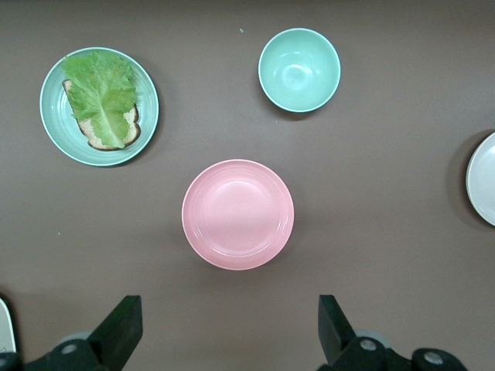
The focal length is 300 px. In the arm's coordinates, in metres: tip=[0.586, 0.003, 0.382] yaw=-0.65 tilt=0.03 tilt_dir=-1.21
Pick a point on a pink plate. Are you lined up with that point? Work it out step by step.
Pink plate: at (237, 208)
Where the gripper would land: (239, 201)
Error right in the picture ≈ -0.003 m
Error up in the picture ≈ -0.012 m
Picture right, in the arm's axes = (cos(yaw), sin(yaw)) = (cos(-0.65), sin(-0.65)) = (0.796, -0.605)
Picture up, in the arm's axes = (-sin(yaw), cos(yaw)) = (0.605, 0.796)
Move = error right · picture right + error up · picture up = -0.003 · (0.796, -0.605) + (-0.012) · (0.605, 0.796) = (-0.010, -0.008) m
Target = tip + move = (0.586, 0.003) + (-0.010, -0.008) = (0.576, -0.005) m
Length of the move = √((-0.010)² + (-0.008)²) = 0.013 m
Lined up (within 0.02 m)? 0.013 < 0.02, so yes
